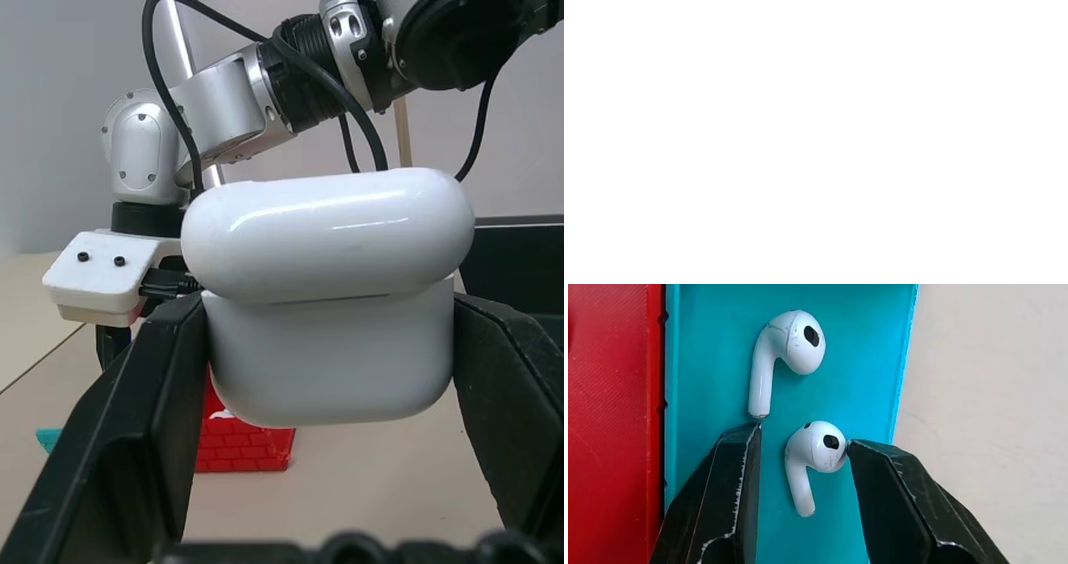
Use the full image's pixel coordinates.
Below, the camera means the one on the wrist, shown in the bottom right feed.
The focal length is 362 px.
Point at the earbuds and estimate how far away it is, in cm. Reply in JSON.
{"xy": [814, 456], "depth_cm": 10.2}
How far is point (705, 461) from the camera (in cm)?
8.9
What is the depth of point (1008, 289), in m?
0.125
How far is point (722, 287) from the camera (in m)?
0.092
